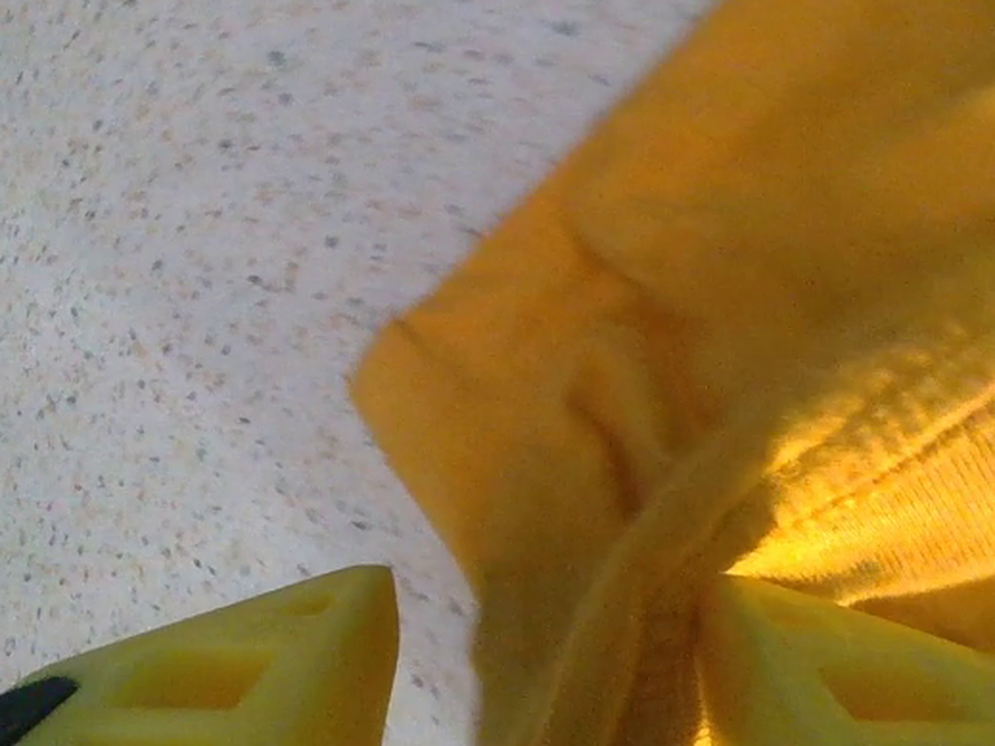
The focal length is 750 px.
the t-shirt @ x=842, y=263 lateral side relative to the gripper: right
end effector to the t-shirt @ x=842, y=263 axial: 5.5 cm
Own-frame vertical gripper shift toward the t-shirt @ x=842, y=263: up
